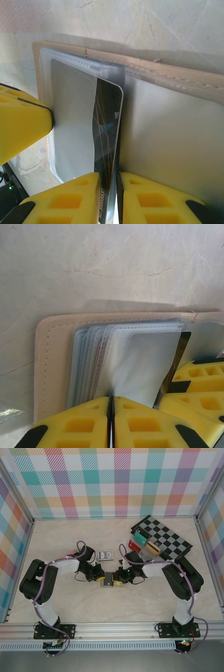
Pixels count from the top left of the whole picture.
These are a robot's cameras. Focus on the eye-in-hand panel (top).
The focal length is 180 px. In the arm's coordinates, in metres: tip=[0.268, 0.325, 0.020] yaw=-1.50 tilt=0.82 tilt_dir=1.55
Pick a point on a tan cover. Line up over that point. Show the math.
Tan cover: at (192, 84)
Spot straight below the gripper: (108, 181)
Offset right in the picture ≈ 0.030 m
Offset up in the picture ≈ 0.053 m
Picture right, in the arm's axes = (cos(yaw), sin(yaw)) = (cos(-1.50), sin(-1.50)) = (0.071, -0.997)
Picture up, in the arm's axes = (-sin(yaw), cos(yaw)) = (0.997, 0.071)
Move = offset right × picture right + offset up × picture up = 0.030 × (0.071, -0.997) + 0.053 × (0.997, 0.071) = (0.055, -0.026) m
New position = tip + move = (0.268, 0.325) + (0.055, -0.026) = (0.323, 0.299) m
Distance to move = √(0.055² + (-0.026)²) = 0.061 m
Already lined up (within 0.02 m)? 0.061 ≥ 0.02, so no
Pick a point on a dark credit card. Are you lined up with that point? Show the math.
Dark credit card: at (108, 122)
Spot straight below the gripper: (108, 181)
Offset right in the picture ≈ -0.001 m
Offset up in the picture ≈ 0.032 m
Picture right, in the arm's axes = (cos(yaw), sin(yaw)) = (cos(-1.50), sin(-1.50)) = (0.071, -0.997)
Picture up, in the arm's axes = (-sin(yaw), cos(yaw)) = (0.997, 0.071)
Move = offset right × picture right + offset up × picture up = -0.001 × (0.071, -0.997) + 0.032 × (0.997, 0.071) = (0.032, 0.003) m
New position = tip + move = (0.268, 0.325) + (0.032, 0.003) = (0.300, 0.328) m
Distance to move = √(0.032² + 0.003²) = 0.032 m
Lined up (within 0.02 m)? 0.032 ≥ 0.02, so no
